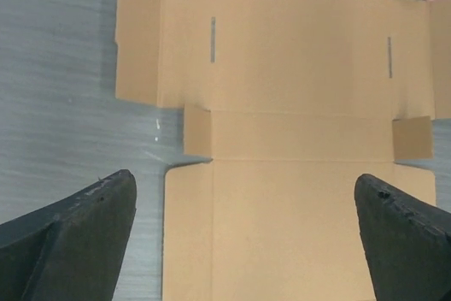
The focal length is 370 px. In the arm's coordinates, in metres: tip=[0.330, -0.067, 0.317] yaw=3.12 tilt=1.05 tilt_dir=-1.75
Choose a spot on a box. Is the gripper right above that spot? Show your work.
Box: pixel (312, 67)
Going straight down, the gripper lands at: (180, 187)
Gap right in the image ≈ 0.169 m
Gap up in the image ≈ 0.160 m
Image right, in the arm's axes = (cos(yaw), sin(yaw)) = (cos(3.12), sin(3.12)) = (-1.000, 0.022)
Image up, in the arm's axes = (-sin(yaw), cos(yaw)) = (-0.022, -1.000)
Move = gap right × image right + gap up × image up = 0.169 × (-1.000, 0.022) + 0.160 × (-0.022, -1.000) = (-0.173, -0.156) m
Target = tip + move = (0.330, -0.067) + (-0.173, -0.156) = (0.157, -0.223) m
Distance to move = √((-0.173)² + (-0.156)²) = 0.233 m
Lined up (within 0.02 m)? 0.233 ≥ 0.02, so no
